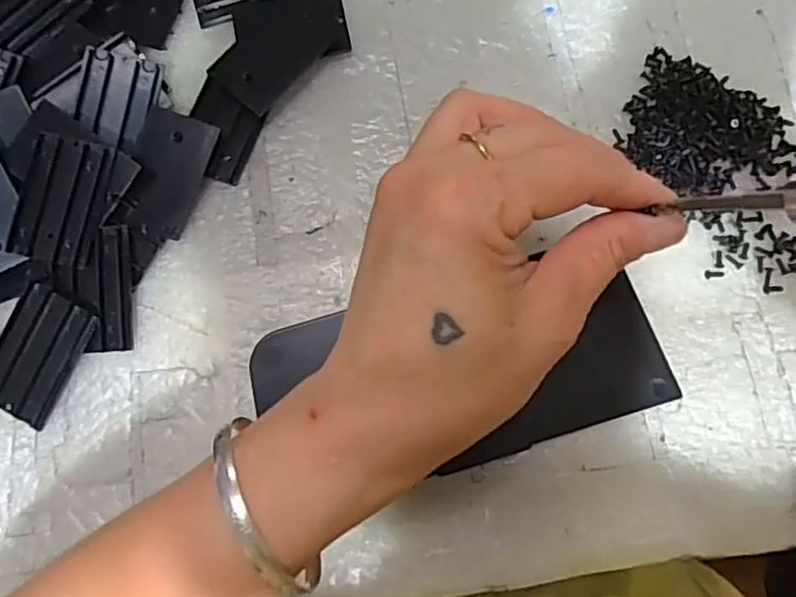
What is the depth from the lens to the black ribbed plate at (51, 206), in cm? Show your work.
Edge pixels: (92, 141), (45, 270)
Physical size parallel to the image plane ≈ 6.0 cm
Apparent size = √((92 - 45)² + (270 - 141)²) = 137 px
Focal length ≈ 620 px
Depth = focal length × physical size / apparent size = 620 × 6.0 / 137 = 27.2 cm
